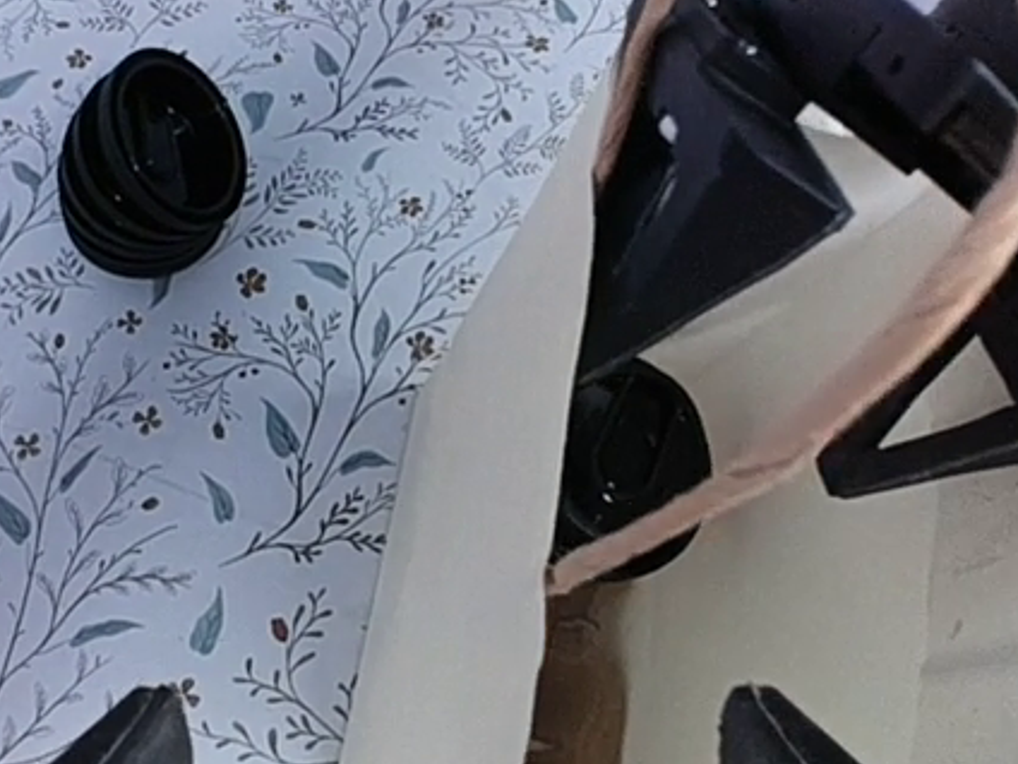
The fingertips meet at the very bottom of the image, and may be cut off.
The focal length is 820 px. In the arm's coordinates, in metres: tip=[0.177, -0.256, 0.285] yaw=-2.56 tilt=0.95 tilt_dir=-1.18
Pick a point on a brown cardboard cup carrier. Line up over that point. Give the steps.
Brown cardboard cup carrier: pixel (887, 609)
Going straight down, the gripper lands at: (302, 718)
Error right in the image ≈ 0.152 m
Error up in the image ≈ 0.023 m
Image right, in the arm's axes = (cos(yaw), sin(yaw)) = (cos(-2.56), sin(-2.56)) = (-0.836, -0.549)
Image up, in the arm's axes = (-sin(yaw), cos(yaw)) = (0.549, -0.836)
Move = error right × image right + error up × image up = 0.152 × (-0.836, -0.549) + 0.023 × (0.549, -0.836) = (-0.114, -0.103) m
Goal = tip + move = (0.177, -0.256) + (-0.114, -0.103) = (0.063, -0.359) m
Length of the move = √((-0.114)² + (-0.103)²) = 0.154 m
Already lined up (within 0.02 m)? 0.154 ≥ 0.02, so no
